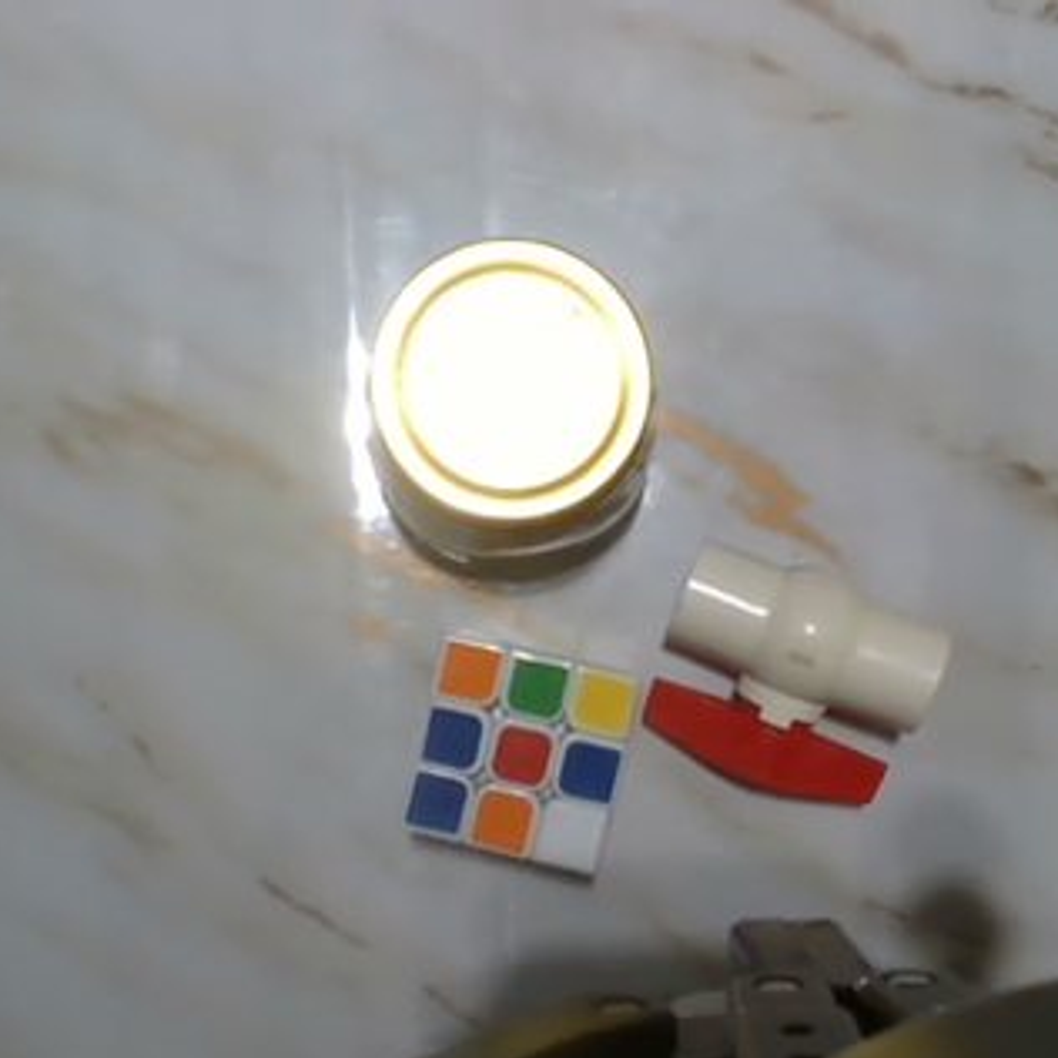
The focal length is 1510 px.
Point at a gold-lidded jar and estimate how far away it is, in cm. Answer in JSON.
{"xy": [513, 386], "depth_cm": 37.5}
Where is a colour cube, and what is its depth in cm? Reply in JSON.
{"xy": [527, 721], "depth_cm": 40.5}
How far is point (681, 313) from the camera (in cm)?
46.3
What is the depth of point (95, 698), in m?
0.457
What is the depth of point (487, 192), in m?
0.463
